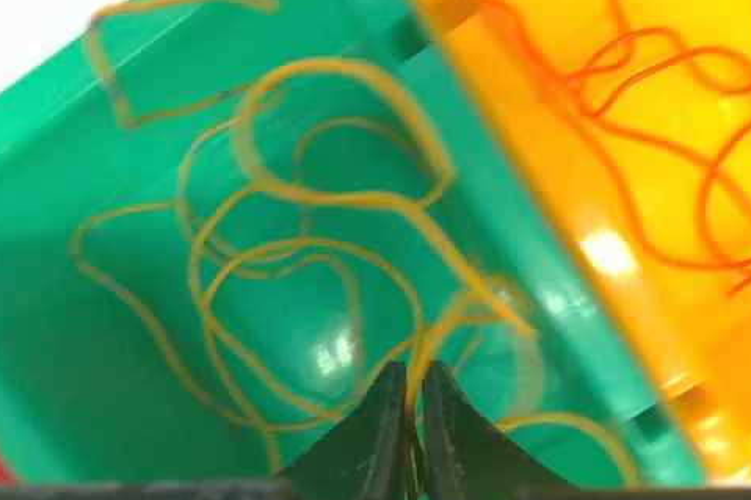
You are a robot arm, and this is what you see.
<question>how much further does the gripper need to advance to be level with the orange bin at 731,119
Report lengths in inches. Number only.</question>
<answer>3.0</answer>
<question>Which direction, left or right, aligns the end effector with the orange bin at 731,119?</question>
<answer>right</answer>
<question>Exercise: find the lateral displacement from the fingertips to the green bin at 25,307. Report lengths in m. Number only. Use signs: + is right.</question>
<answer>-0.088</answer>
